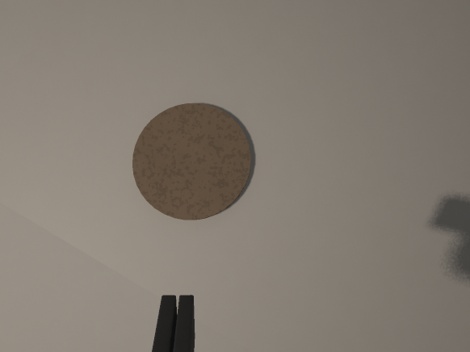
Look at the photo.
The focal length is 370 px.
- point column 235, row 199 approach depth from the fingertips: 0.15 m.
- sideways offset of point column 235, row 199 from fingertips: 0.03 m right.
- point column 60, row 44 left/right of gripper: Left.
